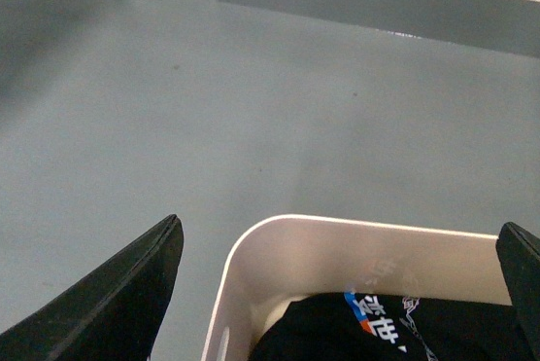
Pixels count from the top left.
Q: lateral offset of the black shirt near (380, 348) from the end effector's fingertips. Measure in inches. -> Right by 3.1 inches.
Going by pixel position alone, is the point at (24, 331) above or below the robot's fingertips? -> Below.
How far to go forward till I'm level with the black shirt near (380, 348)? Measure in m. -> 0.193 meters.
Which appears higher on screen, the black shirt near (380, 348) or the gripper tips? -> The gripper tips.
